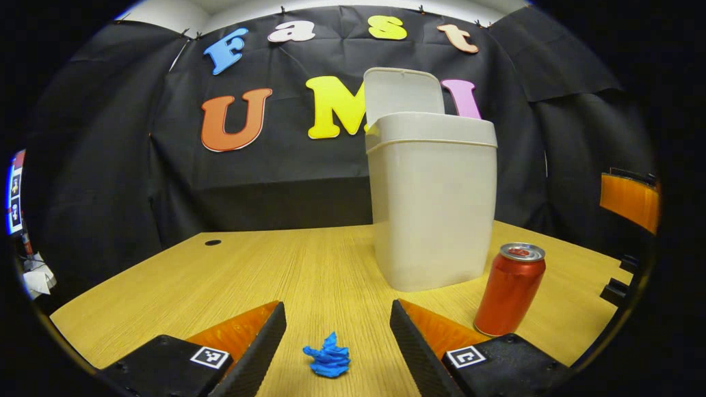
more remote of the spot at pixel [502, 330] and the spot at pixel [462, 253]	The spot at pixel [462, 253].
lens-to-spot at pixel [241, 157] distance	676 mm.
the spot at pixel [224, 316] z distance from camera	206 mm.
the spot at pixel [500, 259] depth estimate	171 mm.
